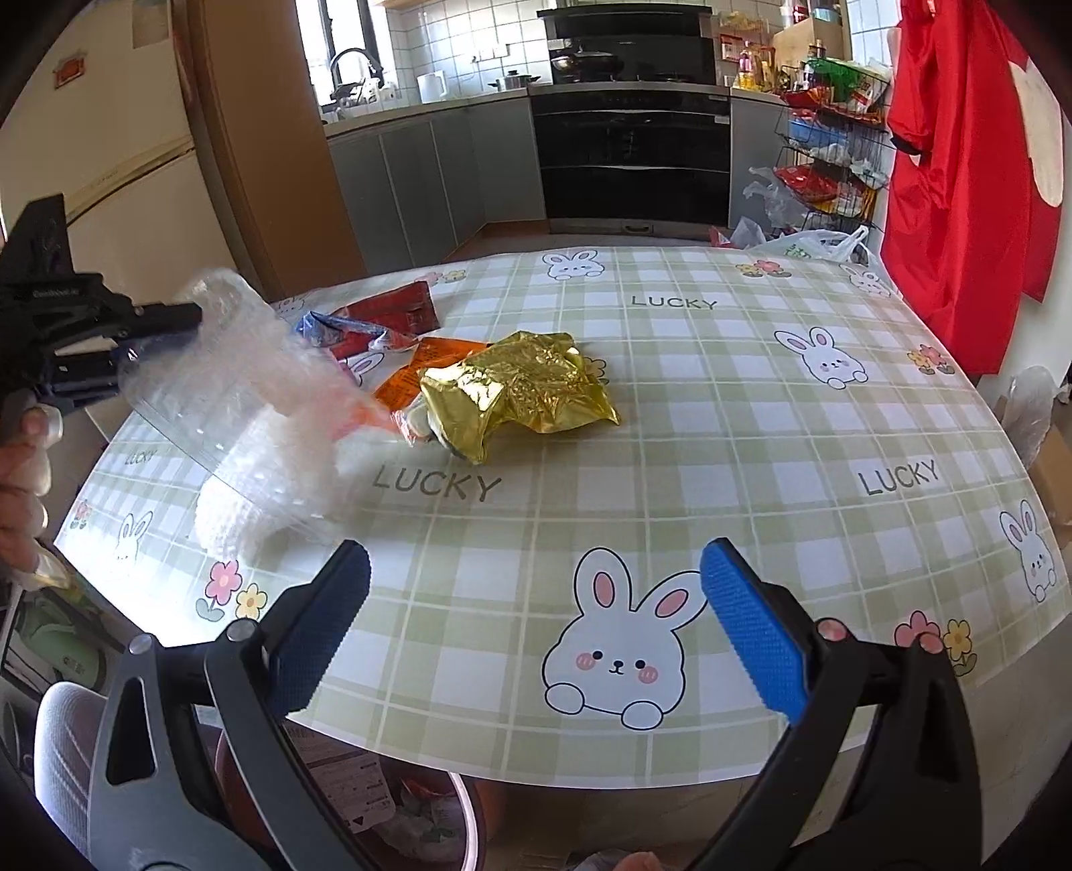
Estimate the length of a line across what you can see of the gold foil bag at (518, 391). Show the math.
True span ≈ 11.7 cm
Edges: (429, 417), (586, 372)
Span in pixels = √((586 − 429)² + (417 − 372)²) = 163 px
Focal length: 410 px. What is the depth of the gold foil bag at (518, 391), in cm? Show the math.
Distance = focal length × true span / span in pixels = 410 × 11.7 / 163 = 29.4 cm
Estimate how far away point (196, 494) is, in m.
0.30
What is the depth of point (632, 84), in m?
1.31
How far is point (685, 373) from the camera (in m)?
0.32
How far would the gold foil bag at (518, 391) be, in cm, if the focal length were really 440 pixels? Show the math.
Distance = focal length × true span / span in pixels = 440 × 11.7 / 163 = 31.6 cm
